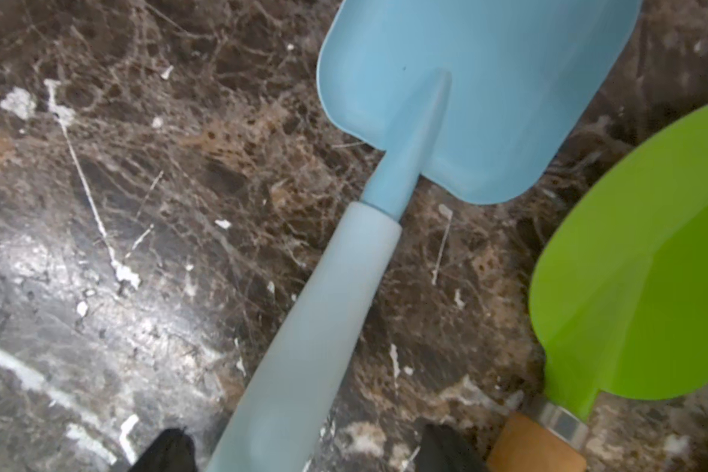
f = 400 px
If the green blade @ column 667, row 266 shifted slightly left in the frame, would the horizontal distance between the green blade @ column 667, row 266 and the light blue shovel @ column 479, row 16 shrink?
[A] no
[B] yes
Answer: B
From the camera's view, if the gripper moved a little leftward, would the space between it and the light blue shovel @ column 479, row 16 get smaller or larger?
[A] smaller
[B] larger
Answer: B
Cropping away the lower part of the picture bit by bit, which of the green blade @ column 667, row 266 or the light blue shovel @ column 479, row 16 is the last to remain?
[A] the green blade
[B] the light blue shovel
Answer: B
